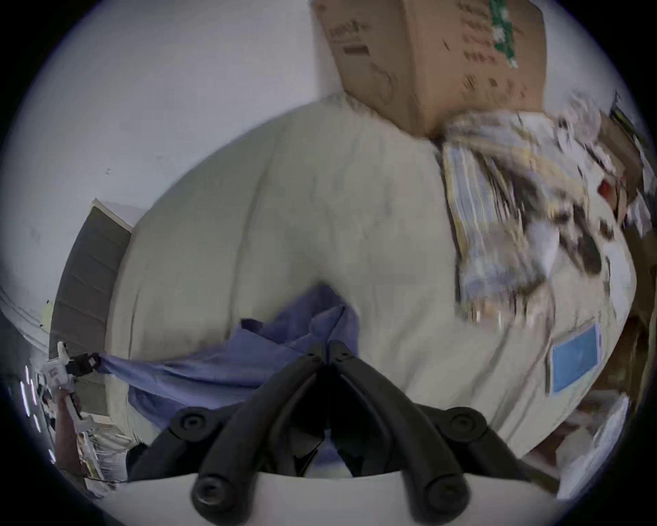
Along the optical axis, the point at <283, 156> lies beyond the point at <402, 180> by 0.155 m.
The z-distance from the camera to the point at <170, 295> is 0.356 m.
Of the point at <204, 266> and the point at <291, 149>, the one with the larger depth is the point at <291, 149>.
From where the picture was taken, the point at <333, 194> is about 0.329 m away.
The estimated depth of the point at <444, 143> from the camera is 0.285 m.
